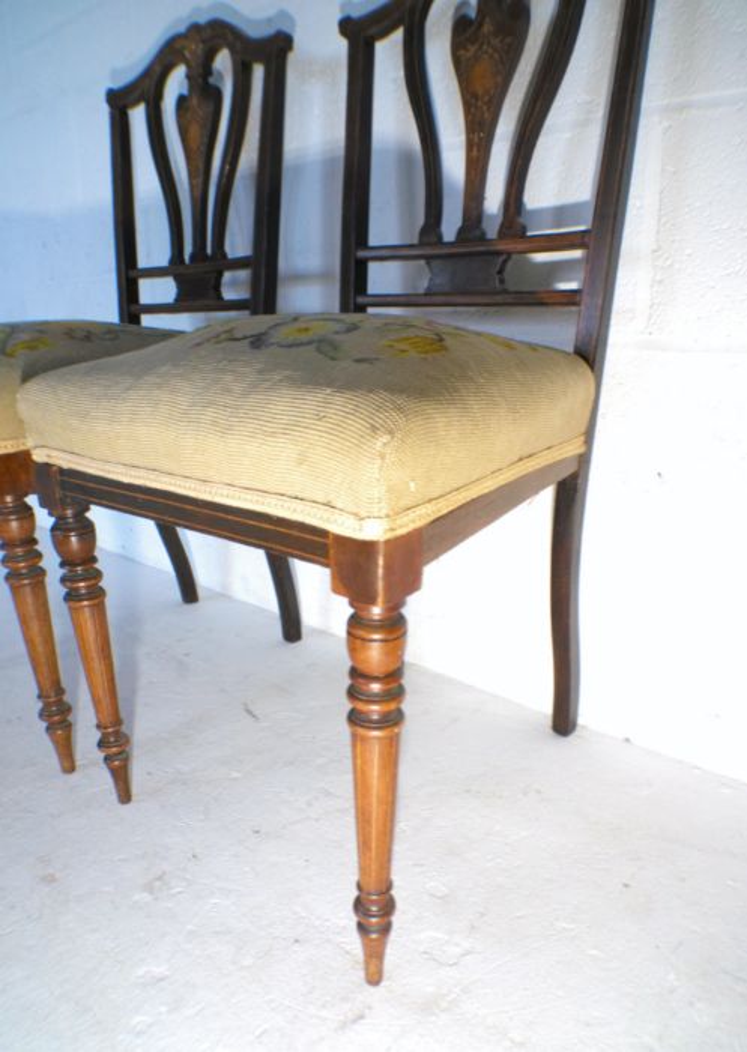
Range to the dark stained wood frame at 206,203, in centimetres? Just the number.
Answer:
135.5
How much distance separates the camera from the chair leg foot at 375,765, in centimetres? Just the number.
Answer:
76.1
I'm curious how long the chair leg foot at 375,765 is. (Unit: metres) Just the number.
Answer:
0.315
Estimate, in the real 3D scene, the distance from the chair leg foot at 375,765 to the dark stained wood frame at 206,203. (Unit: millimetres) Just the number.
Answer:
941
